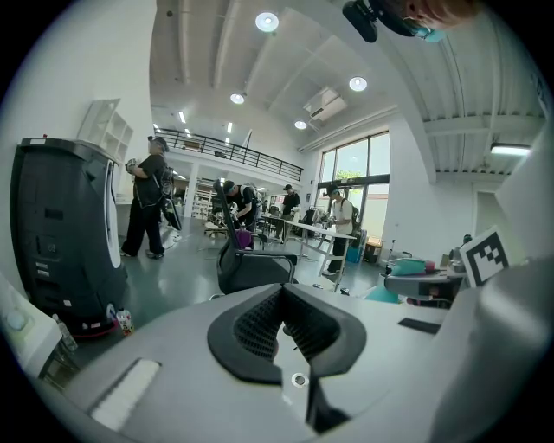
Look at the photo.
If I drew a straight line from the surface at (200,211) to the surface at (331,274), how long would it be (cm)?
519.5
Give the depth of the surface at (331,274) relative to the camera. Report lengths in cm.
195.8
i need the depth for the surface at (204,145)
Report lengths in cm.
457.9
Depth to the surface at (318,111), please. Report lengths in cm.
342.8
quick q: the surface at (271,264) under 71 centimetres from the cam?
No.
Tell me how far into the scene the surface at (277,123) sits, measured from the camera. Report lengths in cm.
528.1
